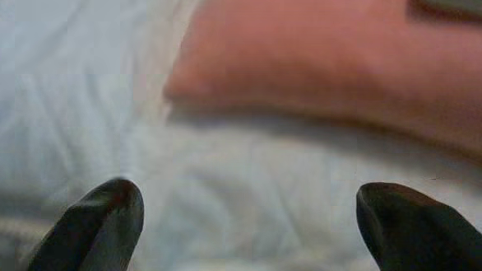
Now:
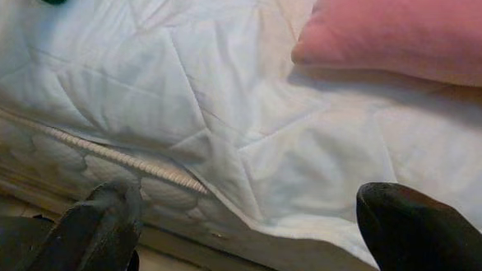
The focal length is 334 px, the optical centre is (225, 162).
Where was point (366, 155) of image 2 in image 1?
[252, 191]
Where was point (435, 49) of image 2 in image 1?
[296, 80]
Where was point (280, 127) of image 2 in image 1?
[161, 169]
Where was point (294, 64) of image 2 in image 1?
[172, 101]
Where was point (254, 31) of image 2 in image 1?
[130, 73]
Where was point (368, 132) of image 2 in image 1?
[251, 167]
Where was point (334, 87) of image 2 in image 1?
[214, 124]
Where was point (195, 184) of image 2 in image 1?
hidden
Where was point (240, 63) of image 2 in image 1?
[115, 105]
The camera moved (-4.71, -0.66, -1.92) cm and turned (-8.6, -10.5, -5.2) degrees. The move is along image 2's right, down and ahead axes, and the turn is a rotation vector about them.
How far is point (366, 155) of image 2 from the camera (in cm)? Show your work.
Same point in image 1: (252, 191)
Lens distortion: small
Corrected for the turn = (252, 191) rotated by (8.6, 10.5, 5.2) degrees = (315, 146)
Shift in x = 315 - 366 = -51 px
Pixels from centre = 315 - 225 = 90 px
Depth = (focal length · move right - pixels from centre · move ahead) / shift = (334 · (-4.71) - 90 · (-1.92)) / (-51) = (-1573.14 - (-172.8)) / (-51) = -1400.34 / (-51) = 27.5 cm
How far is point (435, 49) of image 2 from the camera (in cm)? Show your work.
Same point in image 1: (296, 80)
Lens distortion: small
Corrected for the turn = (296, 80) rotated by (8.6, 10.5, 5.2) degrees = (380, 28)
Shift in x = 380 - 435 = -55 px
Pixels from centre = 380 - 225 = 155 px
Depth = (focal length · move right - pixels from centre · move ahead) / shift = (334 · (-4.71) - 155 · (-1.92)) / (-55) = (-1573.14 - (-297.6)) / (-55) = -1275.54 / (-55) = 23.2 cm
